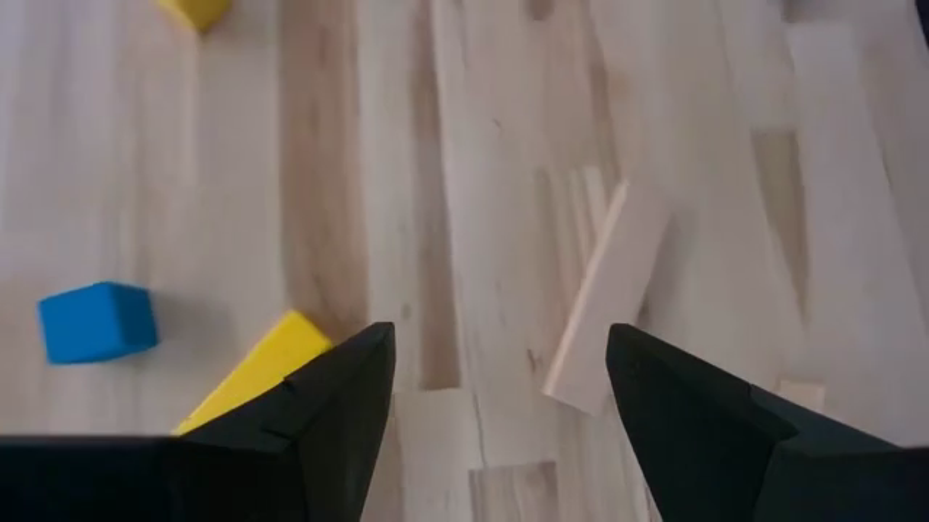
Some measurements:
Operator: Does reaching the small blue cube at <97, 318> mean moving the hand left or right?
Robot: left
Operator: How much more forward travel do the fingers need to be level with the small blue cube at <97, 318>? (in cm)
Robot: 8.4 cm
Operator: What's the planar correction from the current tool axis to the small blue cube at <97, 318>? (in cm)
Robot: left 17.0 cm, down 3.5 cm
